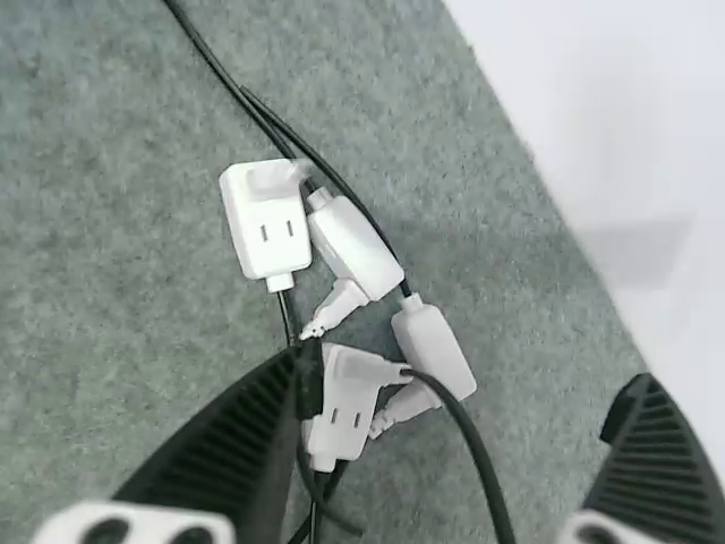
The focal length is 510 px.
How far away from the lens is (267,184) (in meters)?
0.221

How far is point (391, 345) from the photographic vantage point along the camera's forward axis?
27.3 cm

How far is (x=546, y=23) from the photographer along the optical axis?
30.2cm

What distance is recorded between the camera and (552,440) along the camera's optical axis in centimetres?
33.7

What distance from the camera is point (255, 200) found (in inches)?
8.71

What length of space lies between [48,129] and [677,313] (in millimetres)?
374

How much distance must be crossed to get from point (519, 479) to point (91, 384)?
0.251 metres

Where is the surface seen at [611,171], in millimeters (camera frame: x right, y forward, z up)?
(158, 322, 60)

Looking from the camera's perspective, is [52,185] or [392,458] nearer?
[52,185]

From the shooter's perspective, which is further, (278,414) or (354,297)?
(354,297)

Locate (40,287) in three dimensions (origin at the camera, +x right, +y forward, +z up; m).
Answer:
(-0.123, 0.201, -0.007)

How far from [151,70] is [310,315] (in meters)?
0.132

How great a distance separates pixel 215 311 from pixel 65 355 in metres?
0.061

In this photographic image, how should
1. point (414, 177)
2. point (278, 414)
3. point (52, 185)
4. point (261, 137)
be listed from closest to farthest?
point (278, 414) → point (52, 185) → point (261, 137) → point (414, 177)

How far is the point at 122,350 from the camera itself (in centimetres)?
21.3

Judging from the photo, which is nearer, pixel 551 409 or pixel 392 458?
pixel 392 458

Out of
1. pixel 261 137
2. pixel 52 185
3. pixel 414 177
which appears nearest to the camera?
pixel 52 185

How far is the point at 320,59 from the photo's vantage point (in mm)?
273

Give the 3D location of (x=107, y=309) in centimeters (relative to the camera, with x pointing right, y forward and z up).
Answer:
(-10.2, 21.2, -1.7)

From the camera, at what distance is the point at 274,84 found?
0.258 m

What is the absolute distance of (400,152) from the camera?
29.5cm

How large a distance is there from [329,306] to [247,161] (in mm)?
80

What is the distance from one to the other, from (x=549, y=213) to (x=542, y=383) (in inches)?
4.51
